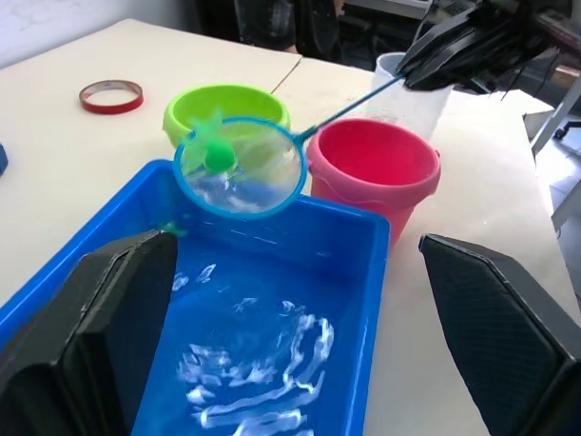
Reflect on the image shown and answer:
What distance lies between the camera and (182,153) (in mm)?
221

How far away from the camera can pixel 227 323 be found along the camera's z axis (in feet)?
0.902

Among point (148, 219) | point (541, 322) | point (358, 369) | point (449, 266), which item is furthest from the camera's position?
point (148, 219)

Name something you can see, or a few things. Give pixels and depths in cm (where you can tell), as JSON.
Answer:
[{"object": "green toy fish", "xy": [214, 149], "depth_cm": 22.7}, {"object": "clear cup", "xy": [416, 98]}]

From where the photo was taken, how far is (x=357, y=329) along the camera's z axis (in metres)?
0.214

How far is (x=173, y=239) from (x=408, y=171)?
0.294 meters

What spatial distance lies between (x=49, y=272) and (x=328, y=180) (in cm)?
19.5

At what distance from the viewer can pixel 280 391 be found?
0.793ft

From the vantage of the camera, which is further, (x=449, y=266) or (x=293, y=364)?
(x=293, y=364)

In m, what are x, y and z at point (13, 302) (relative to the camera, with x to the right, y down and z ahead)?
(-0.154, 0.047, 0.204)

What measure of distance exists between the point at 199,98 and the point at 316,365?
0.289 meters

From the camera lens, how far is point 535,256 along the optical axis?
1.275ft

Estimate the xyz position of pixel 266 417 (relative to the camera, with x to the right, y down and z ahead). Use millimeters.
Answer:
(-15, 123, 230)

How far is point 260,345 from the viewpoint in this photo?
264mm

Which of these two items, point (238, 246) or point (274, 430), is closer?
point (274, 430)

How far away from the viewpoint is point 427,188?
0.964ft

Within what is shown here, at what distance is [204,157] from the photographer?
0.227 meters

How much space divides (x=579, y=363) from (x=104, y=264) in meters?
0.080
